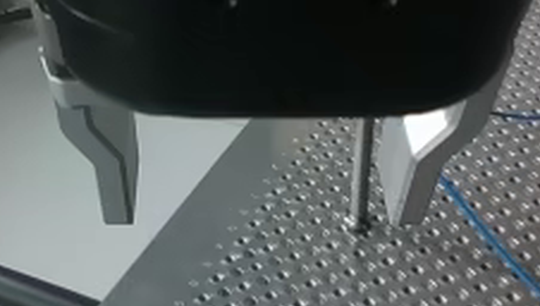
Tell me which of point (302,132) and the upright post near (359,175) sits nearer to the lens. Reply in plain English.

I'd say the upright post near (359,175).

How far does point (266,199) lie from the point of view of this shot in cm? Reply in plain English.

About 55.7 cm from the camera.

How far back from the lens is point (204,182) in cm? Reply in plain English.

Somewhere near 57.5 cm.

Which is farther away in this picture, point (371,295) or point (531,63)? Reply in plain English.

It's point (531,63).

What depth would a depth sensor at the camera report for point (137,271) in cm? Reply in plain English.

Looks like 49.9 cm.

